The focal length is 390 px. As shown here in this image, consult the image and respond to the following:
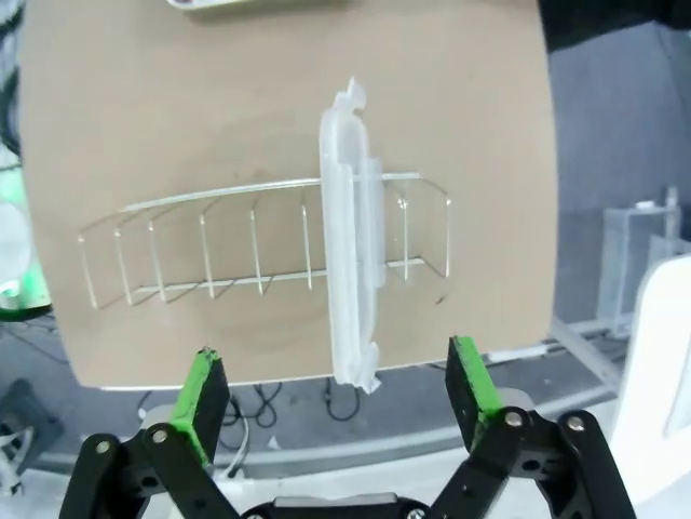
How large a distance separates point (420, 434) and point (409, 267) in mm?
1339

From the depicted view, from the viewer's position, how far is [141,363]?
15.99 inches

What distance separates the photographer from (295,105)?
349 millimetres

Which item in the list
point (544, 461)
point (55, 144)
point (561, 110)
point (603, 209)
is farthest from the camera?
point (603, 209)

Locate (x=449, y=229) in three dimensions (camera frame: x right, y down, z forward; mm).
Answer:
(105, -39, 393)

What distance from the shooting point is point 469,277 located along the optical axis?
1.341 ft

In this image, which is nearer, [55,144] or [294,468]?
[55,144]

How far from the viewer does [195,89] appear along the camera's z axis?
0.335 m

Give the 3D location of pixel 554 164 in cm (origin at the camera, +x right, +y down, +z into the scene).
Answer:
(22.9, -11.4, 38.3)

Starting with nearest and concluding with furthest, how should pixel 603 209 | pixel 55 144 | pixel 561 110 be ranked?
pixel 55 144, pixel 561 110, pixel 603 209

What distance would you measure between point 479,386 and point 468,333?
0.338 meters

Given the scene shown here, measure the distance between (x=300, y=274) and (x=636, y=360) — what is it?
51.2cm

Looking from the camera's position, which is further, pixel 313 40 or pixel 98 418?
pixel 98 418

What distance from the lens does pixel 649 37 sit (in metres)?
1.151

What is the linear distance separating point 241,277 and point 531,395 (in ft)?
5.155

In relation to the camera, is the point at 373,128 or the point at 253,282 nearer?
the point at 373,128

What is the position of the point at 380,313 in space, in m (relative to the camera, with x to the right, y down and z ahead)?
(0.036, 0.047, 0.411)

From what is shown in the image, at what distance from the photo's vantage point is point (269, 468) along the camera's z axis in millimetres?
1447

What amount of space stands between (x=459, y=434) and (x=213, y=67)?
1.586 meters

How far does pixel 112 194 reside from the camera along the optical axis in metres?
0.354

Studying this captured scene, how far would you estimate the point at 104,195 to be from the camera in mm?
353

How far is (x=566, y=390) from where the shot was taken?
155.9 centimetres

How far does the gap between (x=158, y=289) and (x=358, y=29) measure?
0.333 m
